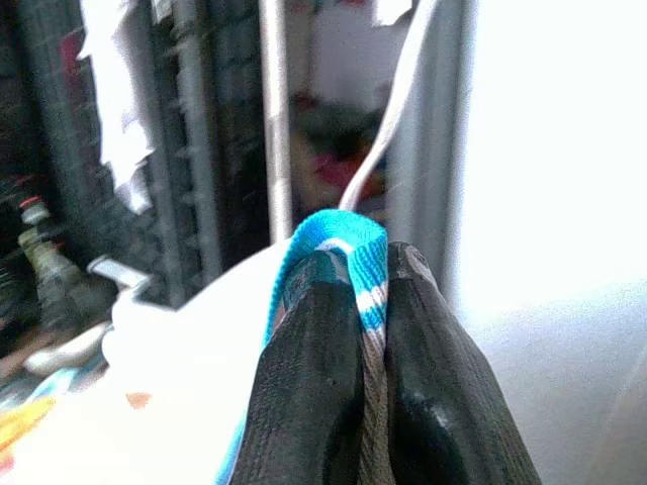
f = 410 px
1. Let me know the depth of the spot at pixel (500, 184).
51.7 cm.
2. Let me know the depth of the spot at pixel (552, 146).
46.2 cm.
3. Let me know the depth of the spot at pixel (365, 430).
6.5 cm.
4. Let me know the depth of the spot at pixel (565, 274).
48.1 cm.
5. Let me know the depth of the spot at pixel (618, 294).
44.2 cm.
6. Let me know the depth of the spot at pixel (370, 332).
6.7 cm.
